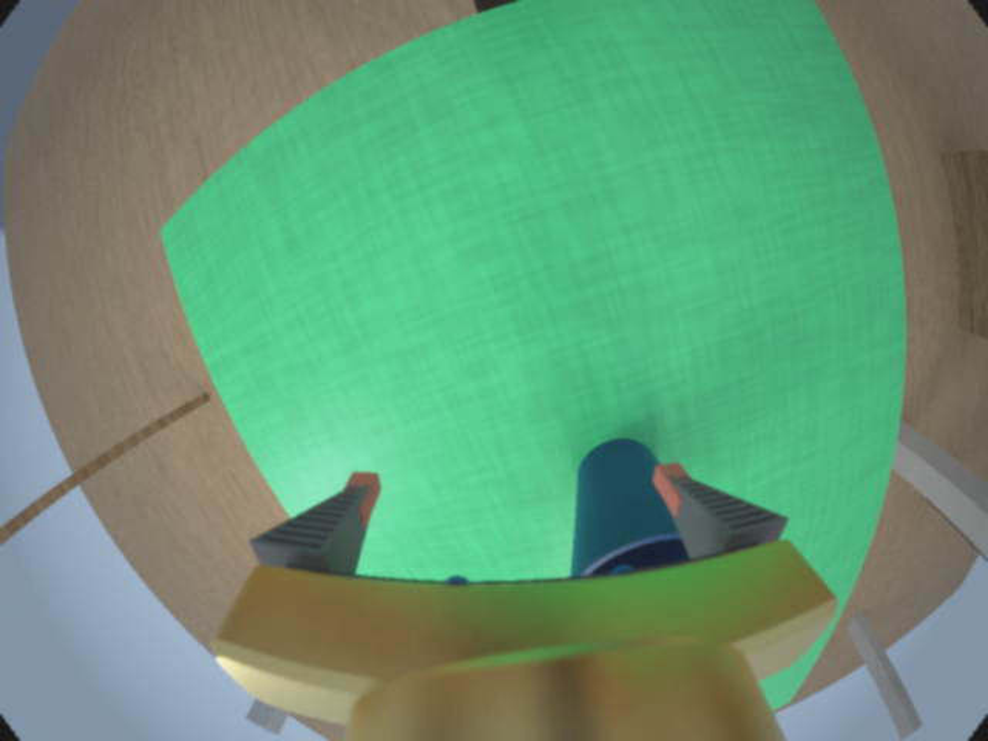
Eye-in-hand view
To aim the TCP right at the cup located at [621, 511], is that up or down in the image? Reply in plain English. Camera frame says down.
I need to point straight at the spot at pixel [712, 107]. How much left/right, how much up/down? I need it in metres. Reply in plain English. 0.125 metres right and 0.174 metres up, then it's aligned.
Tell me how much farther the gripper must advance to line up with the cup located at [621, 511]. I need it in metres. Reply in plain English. Around 0.027 metres forward.
